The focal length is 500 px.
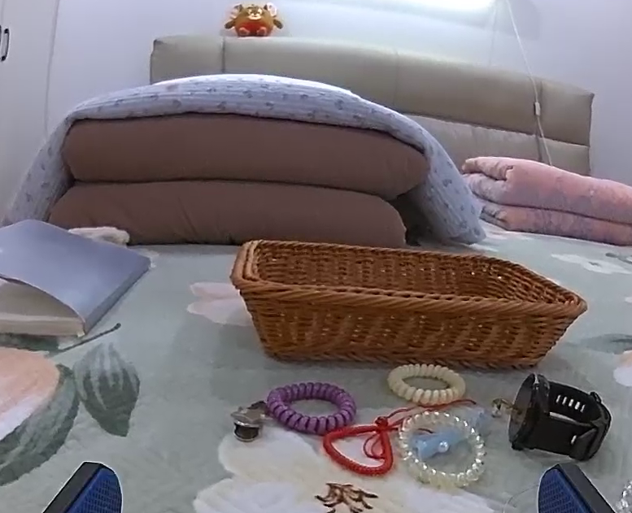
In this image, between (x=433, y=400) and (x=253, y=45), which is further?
(x=253, y=45)

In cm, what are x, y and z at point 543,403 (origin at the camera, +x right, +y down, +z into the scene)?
(13.1, 8.2, 25.8)

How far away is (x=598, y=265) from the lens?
3.253 feet

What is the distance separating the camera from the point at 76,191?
2.584ft

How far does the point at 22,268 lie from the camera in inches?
16.53

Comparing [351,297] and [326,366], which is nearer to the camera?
[351,297]

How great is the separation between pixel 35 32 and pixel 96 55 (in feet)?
1.02

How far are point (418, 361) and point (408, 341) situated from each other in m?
0.02

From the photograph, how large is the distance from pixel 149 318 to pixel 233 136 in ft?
1.44

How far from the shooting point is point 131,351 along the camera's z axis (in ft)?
1.23

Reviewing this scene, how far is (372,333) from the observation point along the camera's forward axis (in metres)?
0.36

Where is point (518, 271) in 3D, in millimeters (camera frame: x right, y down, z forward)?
(209, 12, 491)

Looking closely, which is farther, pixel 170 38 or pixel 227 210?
pixel 170 38

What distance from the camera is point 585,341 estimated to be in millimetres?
463

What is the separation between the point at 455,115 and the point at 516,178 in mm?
620

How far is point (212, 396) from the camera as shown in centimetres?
31.6

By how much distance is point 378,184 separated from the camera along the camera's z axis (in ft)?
2.88
